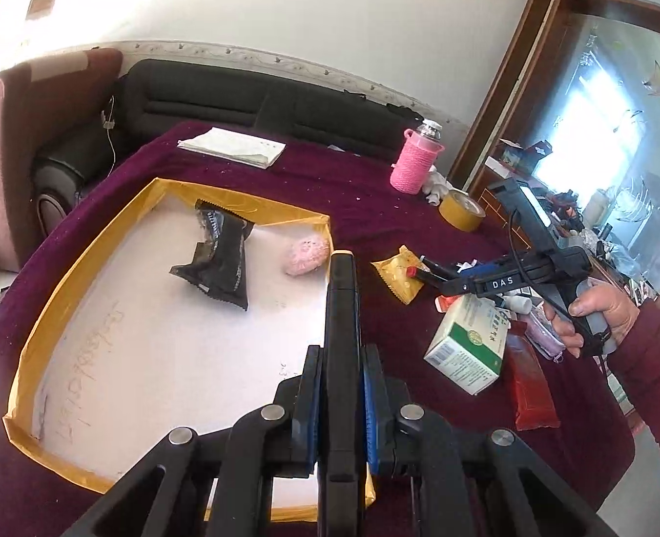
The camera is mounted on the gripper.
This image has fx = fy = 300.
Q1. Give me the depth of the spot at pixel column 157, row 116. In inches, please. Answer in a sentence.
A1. The spot at pixel column 157, row 116 appears at a camera distance of 46 in.

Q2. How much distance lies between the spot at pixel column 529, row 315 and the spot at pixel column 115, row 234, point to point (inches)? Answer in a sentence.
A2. The segment joining the spot at pixel column 529, row 315 and the spot at pixel column 115, row 234 has a length of 21 in.

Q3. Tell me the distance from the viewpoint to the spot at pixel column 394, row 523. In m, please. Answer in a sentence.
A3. The depth of the spot at pixel column 394, row 523 is 0.15 m.

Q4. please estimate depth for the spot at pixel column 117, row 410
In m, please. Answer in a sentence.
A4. The camera is separated from the spot at pixel column 117, row 410 by 0.15 m.

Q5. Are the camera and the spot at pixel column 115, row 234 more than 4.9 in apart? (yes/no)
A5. Yes

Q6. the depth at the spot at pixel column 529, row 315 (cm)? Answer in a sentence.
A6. The distance from the camera to the spot at pixel column 529, row 315 is 38 cm.

